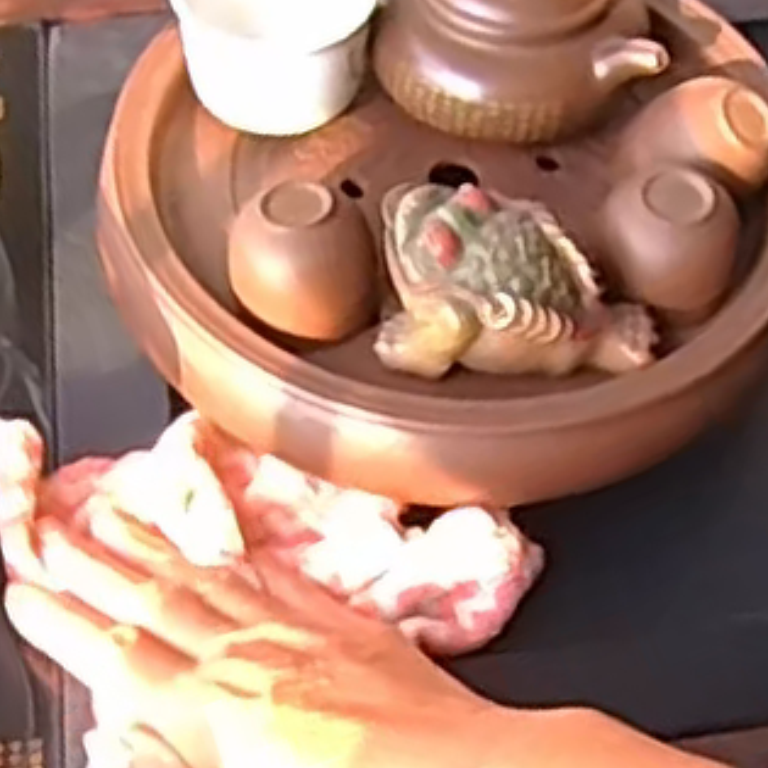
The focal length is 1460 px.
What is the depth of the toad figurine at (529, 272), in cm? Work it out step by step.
Opposite edges: (376, 337), (657, 337)
Real size ≈ 9.0 cm
Size in pixels = 657 − 376 = 281 px
Distance from the camera = focal length × real size / size in pixels = 1460 × 9.0 / 281 = 46.8 cm
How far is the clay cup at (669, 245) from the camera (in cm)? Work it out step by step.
Opposite edges: (673, 164), (674, 327)
Real size ≈ 5.3 cm
Size in pixels = √((674 − 673)² + (327 − 164)²) = 163 px
Distance from the camera = focal length × real size / size in pixels = 1460 × 5.3 / 163 = 47.5 cm
